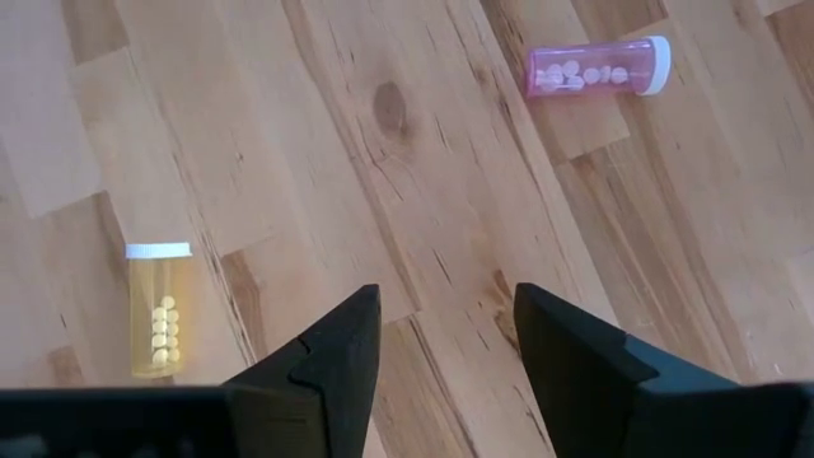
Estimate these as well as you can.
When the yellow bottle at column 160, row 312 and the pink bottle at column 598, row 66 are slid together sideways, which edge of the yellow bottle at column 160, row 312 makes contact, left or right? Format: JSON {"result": "right"}
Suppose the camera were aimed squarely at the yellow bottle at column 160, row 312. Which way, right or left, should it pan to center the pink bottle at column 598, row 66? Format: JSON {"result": "right"}
